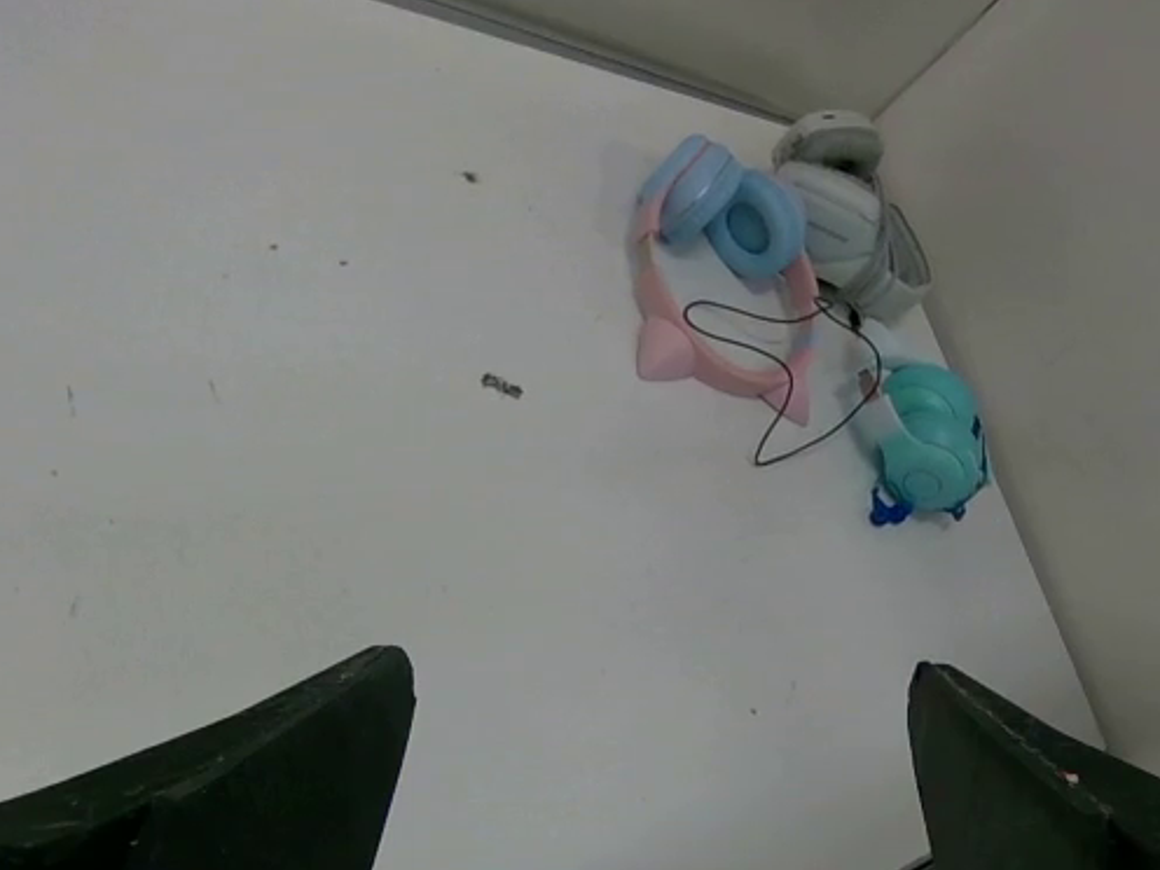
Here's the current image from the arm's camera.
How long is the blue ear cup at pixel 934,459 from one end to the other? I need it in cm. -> 13.0
